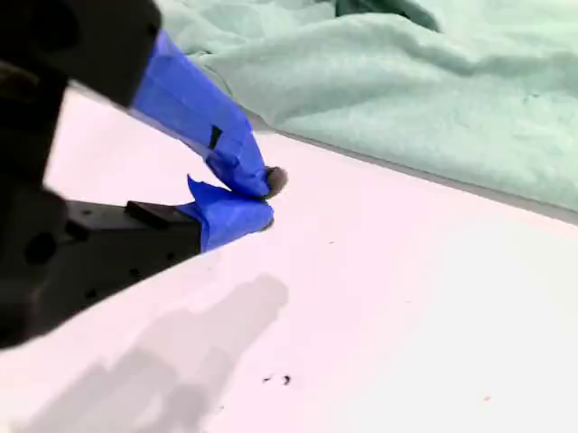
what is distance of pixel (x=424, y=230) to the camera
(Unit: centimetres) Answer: about 16.3 cm
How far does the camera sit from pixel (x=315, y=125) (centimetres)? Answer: about 20.2 cm
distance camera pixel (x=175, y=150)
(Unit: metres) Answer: about 0.203 m
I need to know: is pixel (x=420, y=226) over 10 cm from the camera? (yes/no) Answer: yes
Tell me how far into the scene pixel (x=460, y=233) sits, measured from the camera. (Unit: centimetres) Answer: about 16.0 cm
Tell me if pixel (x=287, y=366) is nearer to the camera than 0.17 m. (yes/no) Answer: yes
